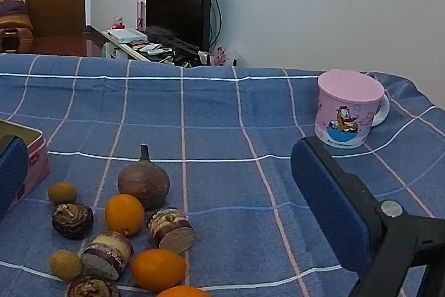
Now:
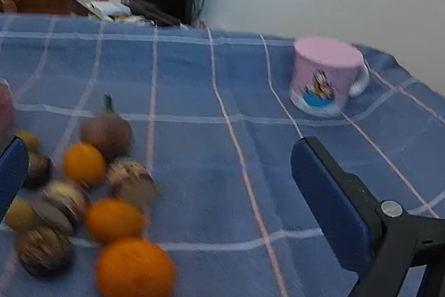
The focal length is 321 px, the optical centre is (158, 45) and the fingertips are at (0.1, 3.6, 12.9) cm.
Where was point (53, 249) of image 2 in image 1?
out of view
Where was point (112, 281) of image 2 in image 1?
out of view
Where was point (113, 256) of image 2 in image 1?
out of view
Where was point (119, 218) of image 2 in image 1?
[162, 265]
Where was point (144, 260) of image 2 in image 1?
out of view
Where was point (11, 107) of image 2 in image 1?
[46, 154]
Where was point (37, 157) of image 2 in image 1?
[77, 207]
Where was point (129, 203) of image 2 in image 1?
[171, 250]
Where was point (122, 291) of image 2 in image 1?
out of view
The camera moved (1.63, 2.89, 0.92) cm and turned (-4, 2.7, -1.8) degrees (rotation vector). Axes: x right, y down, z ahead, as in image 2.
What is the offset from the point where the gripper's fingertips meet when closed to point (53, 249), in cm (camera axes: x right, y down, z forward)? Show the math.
In image 1: out of view, so can't triangulate
Depth: about 16.2 cm
Right of the camera: about -6.5 cm
Down from the camera: about 12.7 cm
Offset = (right, down, depth) - fingertips = (-6.5, 12.7, 16.2) - (0.1, 3.6, 12.9) = (-6.6, 9.1, 3.3) cm
Between the fingers? no
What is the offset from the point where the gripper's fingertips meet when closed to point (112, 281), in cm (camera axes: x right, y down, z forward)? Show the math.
In image 1: out of view, so can't triangulate
Depth: about 13.7 cm
Right of the camera: about -2.5 cm
Down from the camera: about 12.7 cm
Offset = (right, down, depth) - fingertips = (-2.5, 12.7, 13.7) - (0.1, 3.6, 12.9) = (-2.6, 9.1, 0.8) cm
Between the fingers? no
